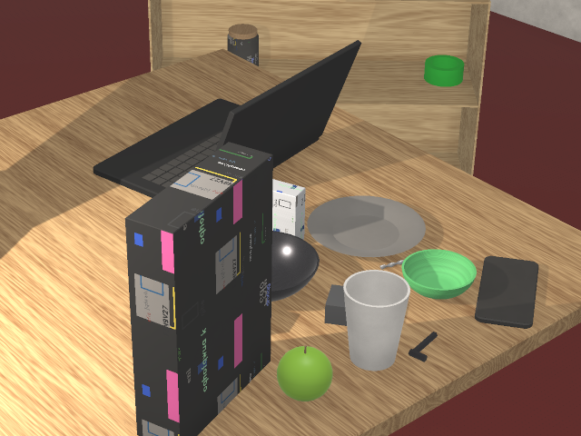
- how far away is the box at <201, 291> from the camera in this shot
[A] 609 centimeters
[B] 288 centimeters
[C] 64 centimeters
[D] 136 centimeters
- D
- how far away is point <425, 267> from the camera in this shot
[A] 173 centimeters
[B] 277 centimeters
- A
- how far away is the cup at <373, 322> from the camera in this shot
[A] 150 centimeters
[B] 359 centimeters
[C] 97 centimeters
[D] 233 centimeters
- A
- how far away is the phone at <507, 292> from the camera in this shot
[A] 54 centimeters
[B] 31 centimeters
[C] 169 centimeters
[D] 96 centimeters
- C
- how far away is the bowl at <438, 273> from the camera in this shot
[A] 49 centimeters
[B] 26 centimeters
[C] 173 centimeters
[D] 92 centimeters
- C
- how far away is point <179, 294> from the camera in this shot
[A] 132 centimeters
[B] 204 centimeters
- A
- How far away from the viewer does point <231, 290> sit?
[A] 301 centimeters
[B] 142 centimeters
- B
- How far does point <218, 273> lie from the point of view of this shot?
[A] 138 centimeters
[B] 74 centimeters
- A
